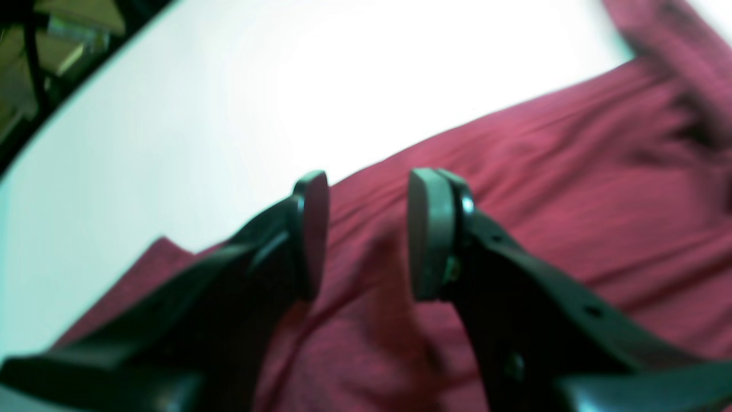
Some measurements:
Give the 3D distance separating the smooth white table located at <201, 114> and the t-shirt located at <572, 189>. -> 0.220 m.
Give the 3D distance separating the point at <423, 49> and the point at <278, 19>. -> 0.117 m.
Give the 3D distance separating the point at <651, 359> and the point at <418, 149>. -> 0.138 m.
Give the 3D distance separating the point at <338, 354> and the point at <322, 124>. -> 0.126 m.
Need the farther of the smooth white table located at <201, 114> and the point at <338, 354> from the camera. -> The smooth white table located at <201, 114>.
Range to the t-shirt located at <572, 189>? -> 0.151 m.
